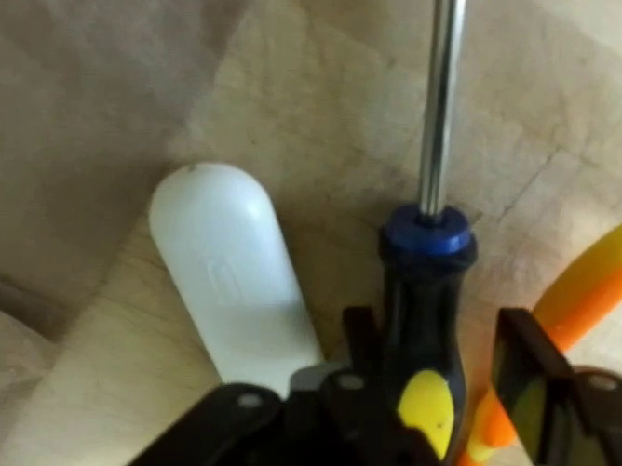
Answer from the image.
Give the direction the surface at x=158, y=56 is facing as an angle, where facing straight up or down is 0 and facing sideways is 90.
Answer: around 1°
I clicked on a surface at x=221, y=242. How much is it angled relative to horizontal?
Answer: around 6°
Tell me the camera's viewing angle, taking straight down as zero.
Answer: around 33°
